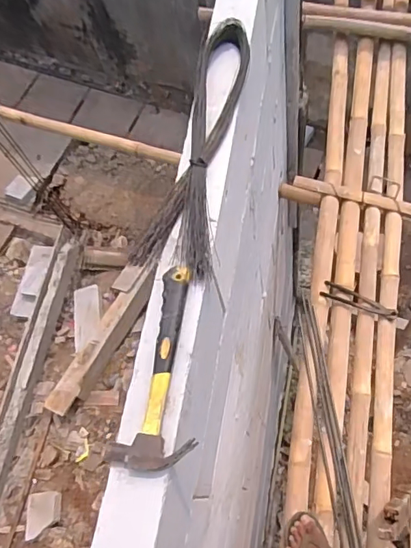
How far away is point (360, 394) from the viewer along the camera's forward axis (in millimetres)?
1320

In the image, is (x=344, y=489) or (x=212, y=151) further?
(x=344, y=489)

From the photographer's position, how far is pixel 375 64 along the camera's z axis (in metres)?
1.843

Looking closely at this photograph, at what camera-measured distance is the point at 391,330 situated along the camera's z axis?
1.384 metres

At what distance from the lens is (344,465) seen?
4.024ft

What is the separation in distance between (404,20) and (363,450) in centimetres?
159.2

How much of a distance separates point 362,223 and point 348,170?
21.5cm

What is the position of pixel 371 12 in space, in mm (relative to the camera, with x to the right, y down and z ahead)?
(646, -1001, 1913)

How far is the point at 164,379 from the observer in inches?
23.55

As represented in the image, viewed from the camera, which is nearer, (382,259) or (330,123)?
(382,259)

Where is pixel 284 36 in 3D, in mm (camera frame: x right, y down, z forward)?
(225, -655, 1400)

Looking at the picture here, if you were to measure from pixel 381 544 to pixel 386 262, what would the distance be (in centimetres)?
82.0

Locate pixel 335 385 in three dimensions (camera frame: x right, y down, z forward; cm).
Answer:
(37.2, 32.1, 133.3)

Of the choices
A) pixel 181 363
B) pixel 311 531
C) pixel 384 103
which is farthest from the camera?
pixel 384 103

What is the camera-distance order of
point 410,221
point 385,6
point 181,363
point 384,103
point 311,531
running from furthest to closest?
point 385,6 → point 384,103 → point 410,221 → point 311,531 → point 181,363

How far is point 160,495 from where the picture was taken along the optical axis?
555mm

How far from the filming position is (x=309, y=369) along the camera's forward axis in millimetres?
1347

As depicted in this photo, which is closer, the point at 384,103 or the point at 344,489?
the point at 344,489

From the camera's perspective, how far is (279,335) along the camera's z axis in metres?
2.271

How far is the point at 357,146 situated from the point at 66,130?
107.7cm

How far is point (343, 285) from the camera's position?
1.495 m

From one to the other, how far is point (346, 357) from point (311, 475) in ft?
1.157

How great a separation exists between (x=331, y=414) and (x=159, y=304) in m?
0.844
